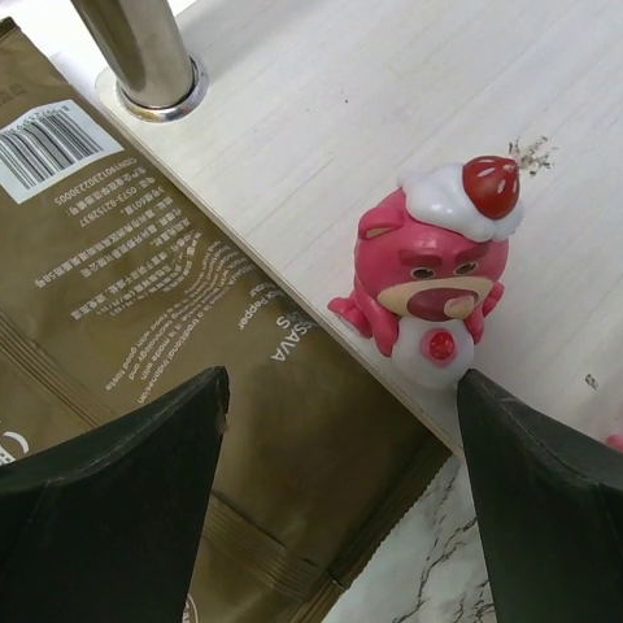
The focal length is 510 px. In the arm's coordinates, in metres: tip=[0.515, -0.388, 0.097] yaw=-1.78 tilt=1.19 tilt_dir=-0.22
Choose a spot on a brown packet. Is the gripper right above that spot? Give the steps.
Brown packet: at (95, 291)
Where the gripper would land: (342, 397)
Error right in the image ≈ -0.098 m
Error up in the image ≈ 0.043 m
Image right, in the arm's axes = (cos(yaw), sin(yaw)) = (cos(-1.78), sin(-1.78)) = (-0.208, -0.978)
Image up, in the arm's axes = (-sin(yaw), cos(yaw)) = (0.978, -0.208)
Move = error right * image right + error up * image up = -0.098 * (-0.208, -0.978) + 0.043 * (0.978, -0.208) = (0.062, 0.087) m
Target = tip + move = (0.515, -0.388) + (0.062, 0.087) = (0.577, -0.301) m
Distance to move = sqrt(0.062^2 + 0.087^2) = 0.107 m
Lined up (within 0.02 m)? 0.107 >= 0.02, so no
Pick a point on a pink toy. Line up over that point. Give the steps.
Pink toy: at (432, 247)
Where the gripper would land: (342, 397)
Error right in the image ≈ 0.019 m
Error up in the image ≈ 0.018 m
Image right, in the arm's axes = (cos(yaw), sin(yaw)) = (cos(-1.78), sin(-1.78)) = (-0.208, -0.978)
Image up, in the arm's axes = (-sin(yaw), cos(yaw)) = (0.978, -0.208)
Move = error right * image right + error up * image up = 0.019 * (-0.208, -0.978) + 0.018 * (0.978, -0.208) = (0.014, -0.022) m
Target = tip + move = (0.515, -0.388) + (0.014, -0.022) = (0.529, -0.410) m
Distance to move = sqrt(0.014^2 + (-0.022)^2) = 0.026 m
Lined up before moving (within 0.02 m)? 0.026 >= 0.02, so no
